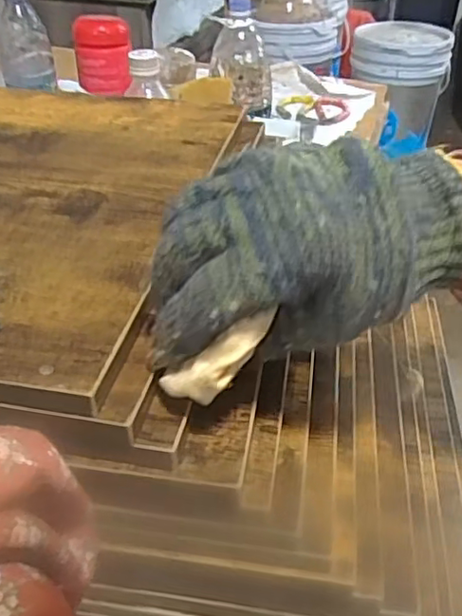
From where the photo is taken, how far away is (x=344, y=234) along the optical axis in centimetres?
21.6

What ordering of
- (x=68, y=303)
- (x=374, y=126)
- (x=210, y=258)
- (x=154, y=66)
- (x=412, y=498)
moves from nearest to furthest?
(x=210, y=258) → (x=68, y=303) → (x=412, y=498) → (x=154, y=66) → (x=374, y=126)

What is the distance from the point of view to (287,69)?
1164 millimetres

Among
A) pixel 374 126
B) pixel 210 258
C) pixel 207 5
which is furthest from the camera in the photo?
pixel 207 5

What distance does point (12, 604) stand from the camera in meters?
0.140

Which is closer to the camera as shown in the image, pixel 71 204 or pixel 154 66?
pixel 71 204

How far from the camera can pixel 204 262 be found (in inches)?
8.78

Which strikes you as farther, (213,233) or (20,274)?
(20,274)

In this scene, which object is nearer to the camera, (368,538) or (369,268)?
(369,268)

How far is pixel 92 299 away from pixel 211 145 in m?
0.186

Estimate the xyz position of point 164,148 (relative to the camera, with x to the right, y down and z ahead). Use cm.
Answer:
(-4.5, -10.8, 41.4)

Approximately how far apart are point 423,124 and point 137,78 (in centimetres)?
162.8

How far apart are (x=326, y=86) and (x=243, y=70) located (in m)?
0.226

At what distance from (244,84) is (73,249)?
2.352 ft

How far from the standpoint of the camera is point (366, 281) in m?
0.224

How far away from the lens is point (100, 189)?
361mm

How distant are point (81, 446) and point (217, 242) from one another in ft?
0.338

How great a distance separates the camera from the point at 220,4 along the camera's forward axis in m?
2.168

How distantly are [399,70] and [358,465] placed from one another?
1.849 m

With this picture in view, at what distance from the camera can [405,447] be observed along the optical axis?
358 millimetres

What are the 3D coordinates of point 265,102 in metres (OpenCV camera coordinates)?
(0.053, -0.322, 0.962)

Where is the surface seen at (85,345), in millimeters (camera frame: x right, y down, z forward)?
(-60, 15, 248)

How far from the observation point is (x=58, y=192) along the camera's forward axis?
0.357 m
